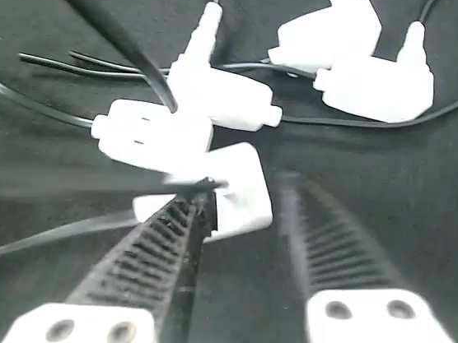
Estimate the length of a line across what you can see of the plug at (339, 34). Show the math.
Physical size ~ 3.8 cm
Opposite edges: (309, 13), (369, 55)
Apparent size = sqrt((369 - 309)**2 + (55 - 13)**2) = 73 px
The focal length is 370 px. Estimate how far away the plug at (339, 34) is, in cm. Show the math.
Distance = focal length * physical size / apparent size = 370 * 3.8 / 73 = 19.3 cm
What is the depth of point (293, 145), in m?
0.200
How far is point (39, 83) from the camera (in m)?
0.200
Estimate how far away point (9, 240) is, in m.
0.178
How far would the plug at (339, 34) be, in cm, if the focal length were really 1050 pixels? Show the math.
Distance = focal length * physical size / apparent size = 1050 * 3.8 / 73 = 54.7 cm
